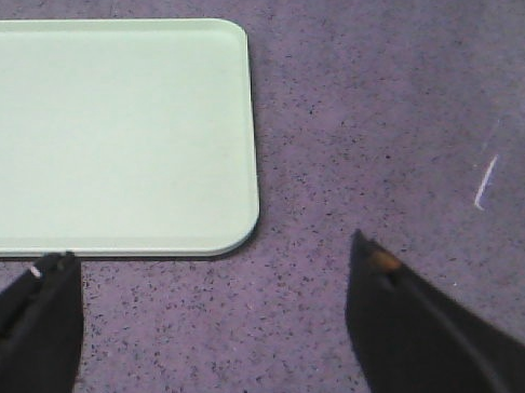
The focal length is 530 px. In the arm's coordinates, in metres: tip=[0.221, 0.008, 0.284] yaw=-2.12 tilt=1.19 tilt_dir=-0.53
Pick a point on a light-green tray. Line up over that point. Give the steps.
Light-green tray: pixel (29, 138)
Where the gripper would land: below the image
Offset right in the image: about -0.142 m
Offset up in the image: about 0.236 m
Image right, in the arm's axes = (cos(yaw), sin(yaw)) = (cos(-2.12), sin(-2.12)) = (-0.522, -0.853)
Image up, in the arm's axes = (-sin(yaw), cos(yaw)) = (0.853, -0.522)
Move = offset right * image right + offset up * image up = -0.142 * (-0.522, -0.853) + 0.236 * (0.853, -0.522) = (0.275, -0.002) m
Goal = tip + move = (0.221, 0.008) + (0.275, -0.002) = (0.496, 0.006) m
Distance to move = sqrt(0.275^2 + (-0.002)^2) = 0.275 m
Lined up before the move (within 0.02 m)? 0.275 >= 0.02, so no
